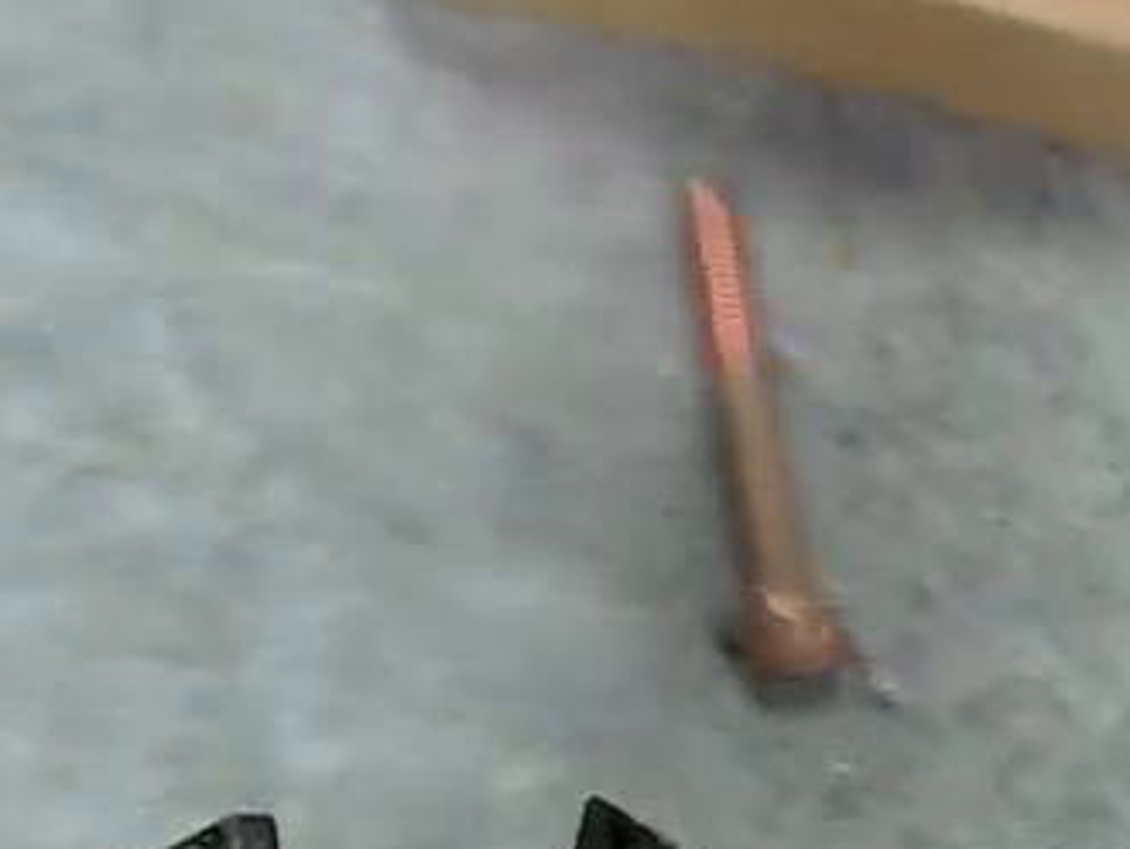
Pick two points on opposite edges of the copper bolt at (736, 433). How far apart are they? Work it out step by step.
Real span ≈ 6.8 cm
Edge pixels: (688, 259), (808, 694)
Span in the image = sqrt((808 - 688)^2 + (694 - 259)^2) = 451 px
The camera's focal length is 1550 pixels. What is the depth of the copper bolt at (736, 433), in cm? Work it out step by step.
Distance = focal length * real span / span in the image = 1550 * 6.8 / 451 = 23.4 cm
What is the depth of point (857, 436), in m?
0.239
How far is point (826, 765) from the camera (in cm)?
23.7
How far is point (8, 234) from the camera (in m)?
0.222
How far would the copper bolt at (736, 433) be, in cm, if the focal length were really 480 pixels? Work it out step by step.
Distance = focal length * real span / span in the image = 480 * 6.8 / 451 = 7.2 cm
